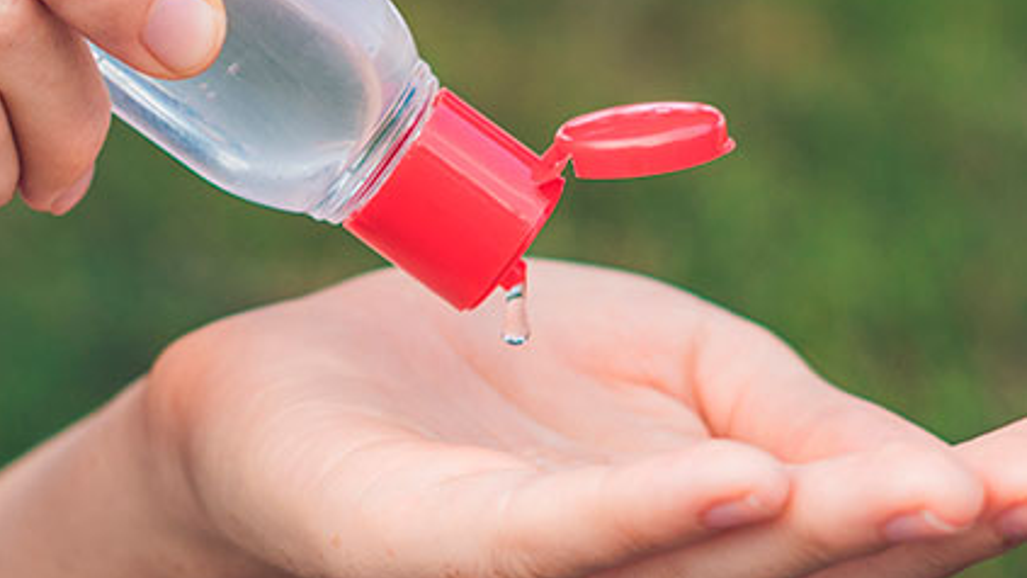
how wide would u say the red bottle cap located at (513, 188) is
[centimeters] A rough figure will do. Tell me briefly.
The red bottle cap located at (513, 188) measures 3 centimeters across.

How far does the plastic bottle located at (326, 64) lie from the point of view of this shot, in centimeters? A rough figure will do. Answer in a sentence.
From the lens, the plastic bottle located at (326, 64) is about 36 centimeters away.

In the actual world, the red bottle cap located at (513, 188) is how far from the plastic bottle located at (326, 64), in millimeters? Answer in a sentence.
The segment joining the red bottle cap located at (513, 188) and the plastic bottle located at (326, 64) has a length of 31 millimeters.

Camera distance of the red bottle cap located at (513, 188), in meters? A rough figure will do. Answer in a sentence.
The range from the camera to the red bottle cap located at (513, 188) is 0.36 meters.

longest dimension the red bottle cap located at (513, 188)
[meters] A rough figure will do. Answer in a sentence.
The length of the red bottle cap located at (513, 188) is about 0.05 meters.

